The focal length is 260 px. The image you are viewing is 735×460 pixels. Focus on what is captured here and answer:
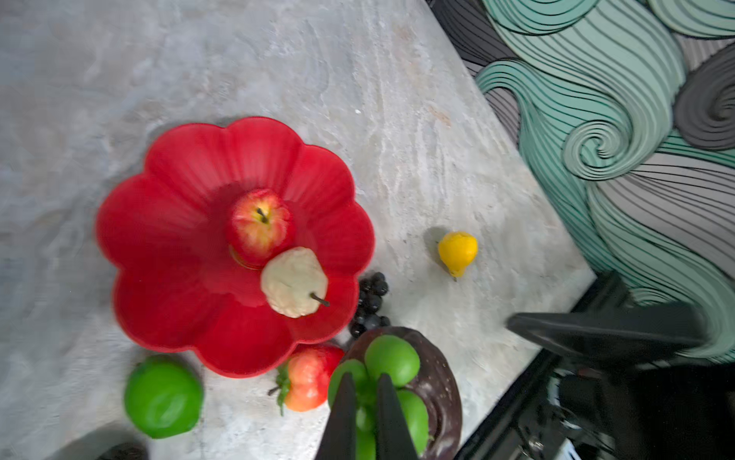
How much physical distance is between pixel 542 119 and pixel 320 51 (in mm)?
473

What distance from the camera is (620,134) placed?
483 millimetres

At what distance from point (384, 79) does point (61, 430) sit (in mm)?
563

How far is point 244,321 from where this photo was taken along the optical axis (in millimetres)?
263

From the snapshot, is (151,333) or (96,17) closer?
(151,333)

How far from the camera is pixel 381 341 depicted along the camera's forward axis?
0.107 m

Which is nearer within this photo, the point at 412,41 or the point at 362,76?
the point at 362,76

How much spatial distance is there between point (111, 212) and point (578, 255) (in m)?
0.713

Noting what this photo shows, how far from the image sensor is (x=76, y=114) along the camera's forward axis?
279 mm

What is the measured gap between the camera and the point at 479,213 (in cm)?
45.8

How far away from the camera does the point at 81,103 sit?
284 millimetres

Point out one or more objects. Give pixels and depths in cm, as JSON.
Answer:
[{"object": "red fruit bowl", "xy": [158, 238], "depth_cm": 25.4}, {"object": "cream lumpy fruit", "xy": [293, 283], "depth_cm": 23.4}, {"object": "red apple", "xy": [260, 227], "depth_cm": 24.6}]

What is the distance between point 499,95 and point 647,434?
636mm

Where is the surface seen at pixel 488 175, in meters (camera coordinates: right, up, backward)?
(0.227, 0.095, -0.496)

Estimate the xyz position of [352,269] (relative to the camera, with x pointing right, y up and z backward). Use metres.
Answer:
(-0.018, -0.043, -0.296)

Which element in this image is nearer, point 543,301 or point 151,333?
point 151,333

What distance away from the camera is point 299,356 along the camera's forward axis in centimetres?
24.6

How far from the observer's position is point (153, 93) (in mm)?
316
